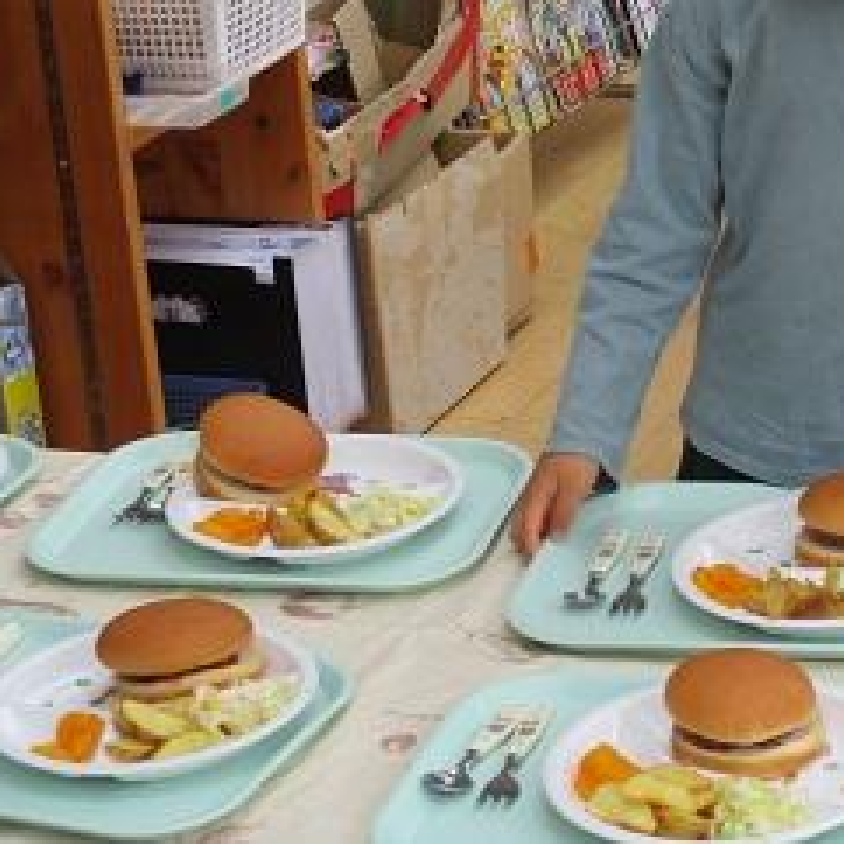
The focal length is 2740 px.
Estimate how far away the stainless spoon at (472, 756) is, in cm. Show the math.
Edge pixels: (425, 792), (520, 715)
Physical span parallel to the image plane ≈ 7.5 cm
Span in pixels = sqrt((520 - 425)^2 + (792 - 715)^2) = 122 px
Depth = focal length * physical span / span in pixels = 2740 * 7.5 / 122 = 168.4 cm
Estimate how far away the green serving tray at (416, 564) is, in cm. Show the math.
Edge pixels: (52, 507), (509, 517)
Physical span parallel to the image plane ≈ 33.7 cm
Span in pixels = sqrt((509 - 52)^2 + (517 - 507)^2) = 457 px
Depth = focal length * physical span / span in pixels = 2740 * 33.7 / 457 = 202.1 cm
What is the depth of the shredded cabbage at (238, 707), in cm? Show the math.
Edge pixels: (193, 714), (298, 689)
Physical span parallel to the image plane ≈ 6.9 cm
Span in pixels = sqrt((298 - 193)^2 + (714 - 689)^2) = 108 px
Depth = focal length * physical span / span in pixels = 2740 * 6.9 / 108 = 175.1 cm
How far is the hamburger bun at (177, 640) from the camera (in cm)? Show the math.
Edge pixels: (97, 662), (255, 625)
Physical span parallel to the image plane ≈ 10.5 cm
Span in pixels = sqrt((255 - 97)^2 + (662 - 625)^2) = 162 px
Depth = focal length * physical span / span in pixels = 2740 * 10.5 / 162 = 177.6 cm
